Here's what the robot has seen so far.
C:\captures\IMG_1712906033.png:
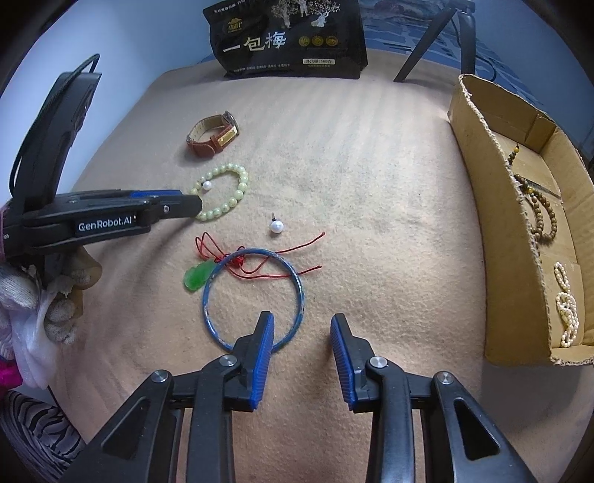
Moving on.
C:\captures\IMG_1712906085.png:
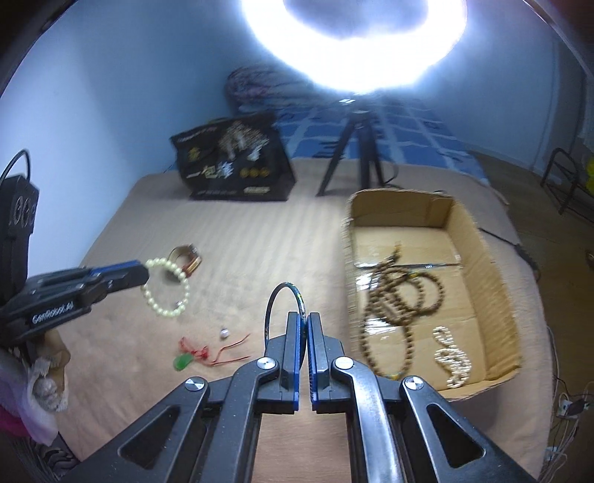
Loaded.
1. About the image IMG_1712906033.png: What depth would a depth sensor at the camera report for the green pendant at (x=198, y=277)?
~6.3 inches
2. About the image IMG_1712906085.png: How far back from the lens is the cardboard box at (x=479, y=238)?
~8.9 inches
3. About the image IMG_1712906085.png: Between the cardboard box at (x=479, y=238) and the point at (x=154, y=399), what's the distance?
~18.2 inches
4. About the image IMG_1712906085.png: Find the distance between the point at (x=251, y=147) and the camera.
~14.2 inches
